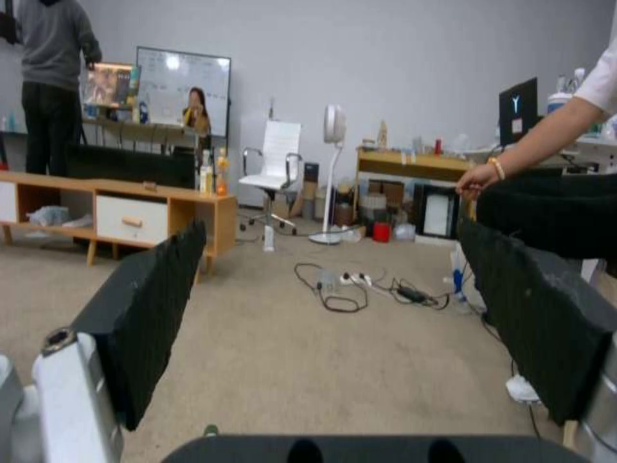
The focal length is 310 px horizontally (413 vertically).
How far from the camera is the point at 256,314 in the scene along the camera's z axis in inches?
60.75

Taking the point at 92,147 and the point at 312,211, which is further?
the point at 312,211

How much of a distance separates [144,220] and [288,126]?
1998 mm

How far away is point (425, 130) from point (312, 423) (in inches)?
164.72

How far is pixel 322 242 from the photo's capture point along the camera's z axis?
299.8cm

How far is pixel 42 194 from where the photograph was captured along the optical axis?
6.218 feet

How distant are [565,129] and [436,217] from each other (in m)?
2.826

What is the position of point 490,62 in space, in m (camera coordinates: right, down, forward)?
(2.506, -1.768, 4.267)

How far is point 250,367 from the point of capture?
1.149m

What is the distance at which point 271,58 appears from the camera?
14.902 ft

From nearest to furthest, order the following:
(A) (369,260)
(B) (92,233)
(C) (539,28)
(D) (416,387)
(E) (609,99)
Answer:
(E) (609,99), (D) (416,387), (B) (92,233), (A) (369,260), (C) (539,28)

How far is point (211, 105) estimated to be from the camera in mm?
4537

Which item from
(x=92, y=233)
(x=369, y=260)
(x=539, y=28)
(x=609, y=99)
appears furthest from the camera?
(x=539, y=28)

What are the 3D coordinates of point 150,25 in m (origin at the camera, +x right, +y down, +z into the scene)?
(-2.349, -2.312, 4.595)

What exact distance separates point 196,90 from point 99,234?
2.138 meters

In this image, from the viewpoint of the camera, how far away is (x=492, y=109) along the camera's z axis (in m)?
4.331

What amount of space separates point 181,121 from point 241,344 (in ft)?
7.378

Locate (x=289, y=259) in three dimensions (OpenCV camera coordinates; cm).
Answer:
(-15.2, 15.6, 243.9)

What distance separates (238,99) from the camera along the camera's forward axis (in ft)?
15.253

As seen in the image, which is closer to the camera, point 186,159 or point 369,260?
point 186,159

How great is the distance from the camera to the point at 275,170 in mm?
3332

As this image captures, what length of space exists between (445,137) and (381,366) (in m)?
3.875

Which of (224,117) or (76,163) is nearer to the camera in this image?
(76,163)
